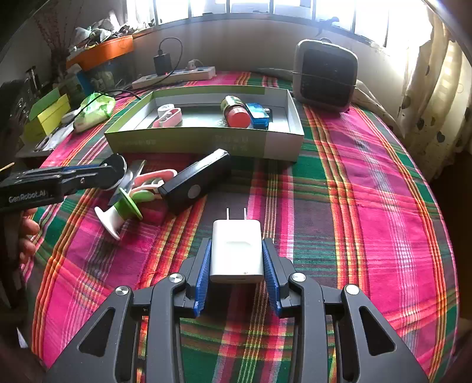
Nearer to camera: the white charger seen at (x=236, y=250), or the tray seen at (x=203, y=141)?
The white charger
